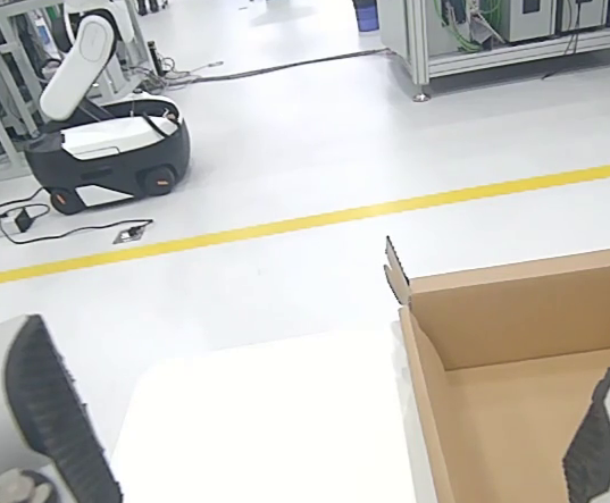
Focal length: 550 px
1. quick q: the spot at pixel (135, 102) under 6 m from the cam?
Yes
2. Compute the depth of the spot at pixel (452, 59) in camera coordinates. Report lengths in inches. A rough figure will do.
117 in
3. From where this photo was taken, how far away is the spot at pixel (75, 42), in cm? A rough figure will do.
247 cm
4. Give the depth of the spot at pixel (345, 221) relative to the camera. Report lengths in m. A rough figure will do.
2.08 m
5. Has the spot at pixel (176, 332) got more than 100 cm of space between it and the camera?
Yes
